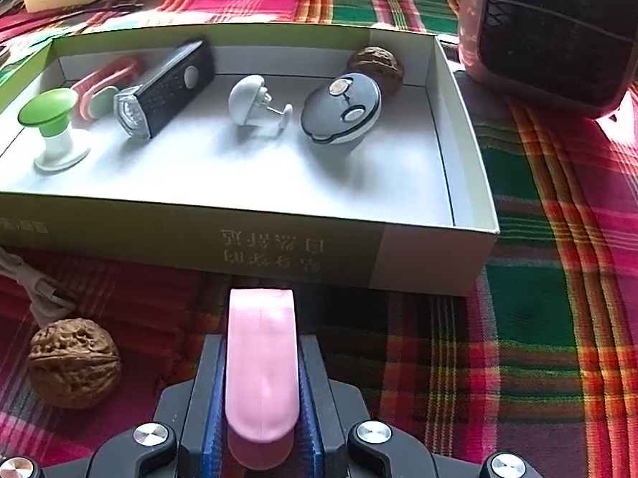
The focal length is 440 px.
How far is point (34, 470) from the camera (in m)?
0.065
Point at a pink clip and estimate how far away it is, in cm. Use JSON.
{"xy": [260, 367], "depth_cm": 10.4}
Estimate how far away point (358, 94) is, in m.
0.196
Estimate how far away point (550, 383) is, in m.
0.121
